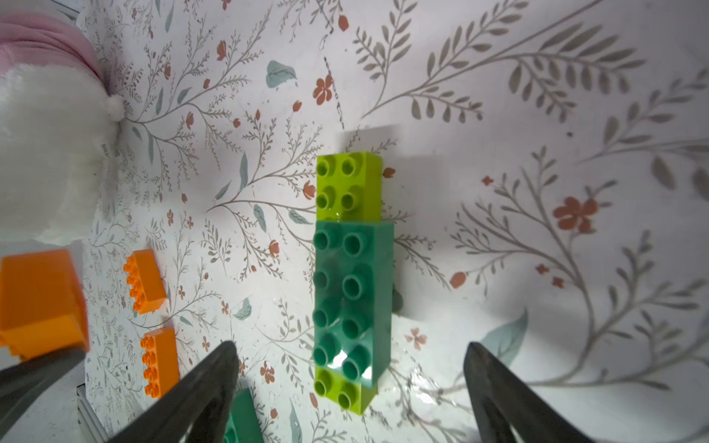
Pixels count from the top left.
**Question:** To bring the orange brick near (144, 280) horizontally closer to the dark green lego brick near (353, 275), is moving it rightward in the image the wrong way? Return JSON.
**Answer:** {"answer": "no"}

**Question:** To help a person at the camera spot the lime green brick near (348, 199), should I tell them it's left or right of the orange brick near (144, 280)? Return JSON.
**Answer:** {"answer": "right"}

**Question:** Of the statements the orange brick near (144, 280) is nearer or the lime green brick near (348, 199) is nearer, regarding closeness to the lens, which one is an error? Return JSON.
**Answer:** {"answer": "the orange brick is nearer"}

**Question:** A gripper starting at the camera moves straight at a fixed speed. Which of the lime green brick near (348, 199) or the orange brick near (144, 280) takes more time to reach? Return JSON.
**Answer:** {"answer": "the orange brick"}

